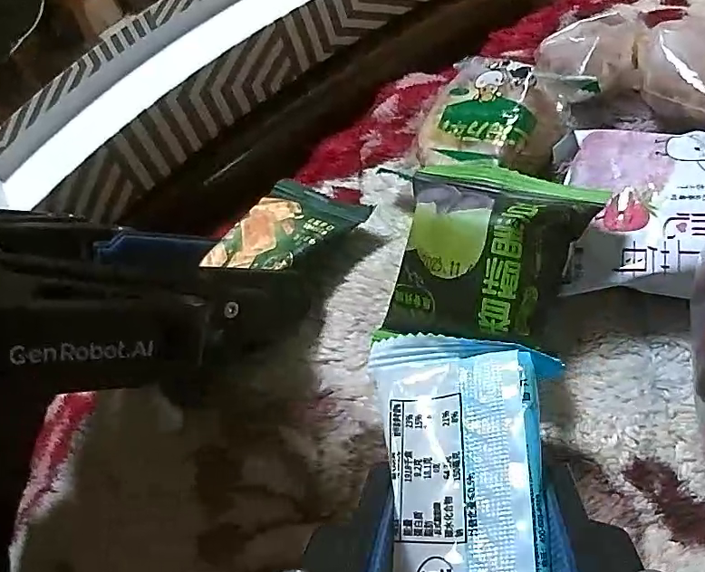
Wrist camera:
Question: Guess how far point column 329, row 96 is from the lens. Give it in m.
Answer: approx. 0.279 metres

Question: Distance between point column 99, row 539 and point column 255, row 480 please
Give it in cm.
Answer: approx. 7.1 centimetres

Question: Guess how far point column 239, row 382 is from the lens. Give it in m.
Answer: approx. 0.188 metres

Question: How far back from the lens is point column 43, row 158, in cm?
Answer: approx. 37.5 centimetres

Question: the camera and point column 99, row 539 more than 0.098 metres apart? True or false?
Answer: true

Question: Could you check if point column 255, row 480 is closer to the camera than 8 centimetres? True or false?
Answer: false

